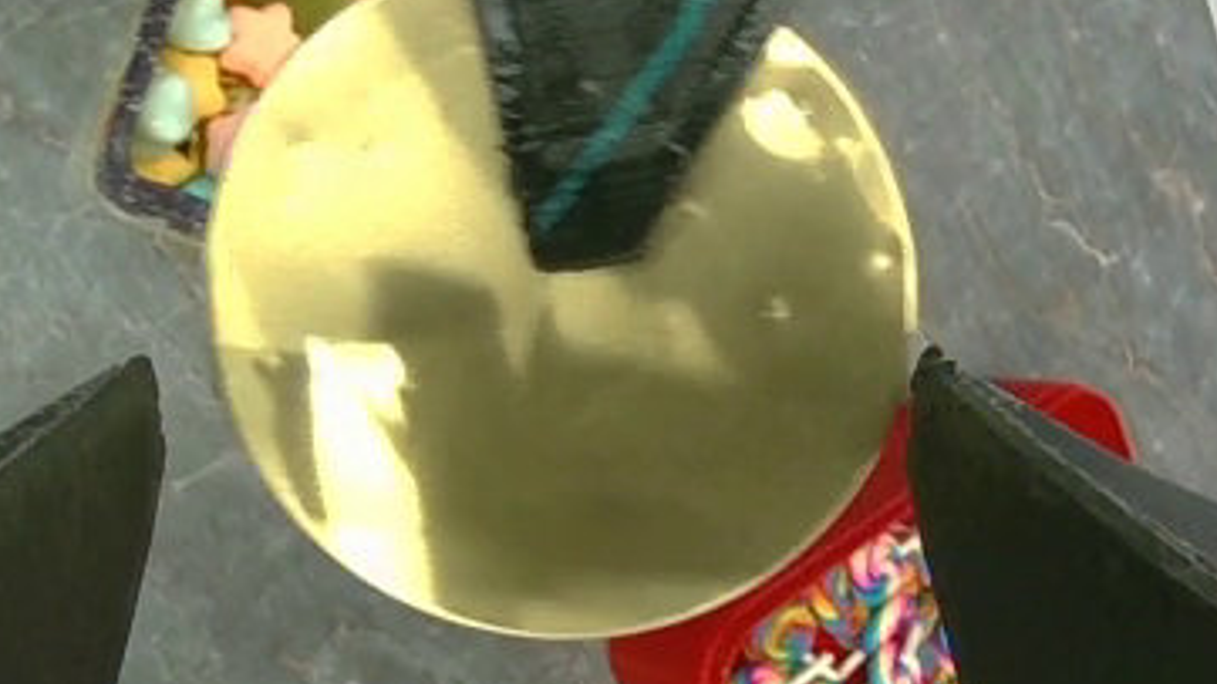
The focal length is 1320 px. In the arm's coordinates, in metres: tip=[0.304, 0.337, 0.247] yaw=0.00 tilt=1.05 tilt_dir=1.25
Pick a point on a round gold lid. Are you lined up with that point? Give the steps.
Round gold lid: at (544, 456)
Spot straight below the gripper: (532, 409)
Error right in the image ~ 0.002 m
Error up in the image ~ -0.006 m
Image right, in the arm's axes = (cos(yaw), sin(yaw)) = (cos(0.00), sin(0.00)) = (1.000, 0.000)
Image up, in the arm's axes = (-sin(yaw), cos(yaw)) = (0.000, 1.000)
Move = error right * image right + error up * image up = 0.002 * (1.000, 0.000) + (-0.006) * (0.000, 1.000) = (0.002, -0.006) m
Target = tip + move = (0.304, 0.337) + (0.002, -0.006) = (0.306, 0.331) m
Distance to move = sqrt(0.002**2 + (-0.006)**2) = 0.006 m
Lined up (within 0.02 m)? 0.006 < 0.02, so yes
